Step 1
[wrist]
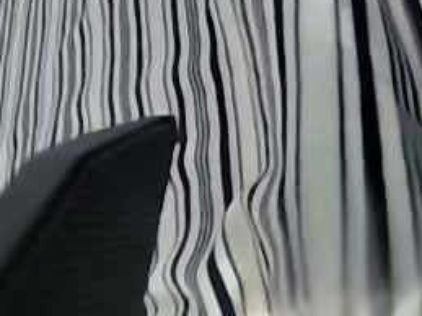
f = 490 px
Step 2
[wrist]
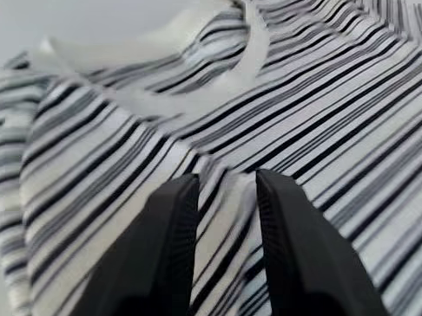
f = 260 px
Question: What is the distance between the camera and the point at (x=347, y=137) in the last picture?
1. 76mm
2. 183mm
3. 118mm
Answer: 2

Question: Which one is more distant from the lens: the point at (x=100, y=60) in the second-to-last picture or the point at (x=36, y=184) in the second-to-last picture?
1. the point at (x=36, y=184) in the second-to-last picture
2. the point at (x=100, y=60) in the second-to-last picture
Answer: 2

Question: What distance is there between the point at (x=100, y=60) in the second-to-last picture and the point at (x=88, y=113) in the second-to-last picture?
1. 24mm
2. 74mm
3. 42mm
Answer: 1

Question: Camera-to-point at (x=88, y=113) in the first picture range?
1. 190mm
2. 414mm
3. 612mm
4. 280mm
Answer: 1

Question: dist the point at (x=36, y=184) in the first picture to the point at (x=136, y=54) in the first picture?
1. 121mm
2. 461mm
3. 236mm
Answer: 1

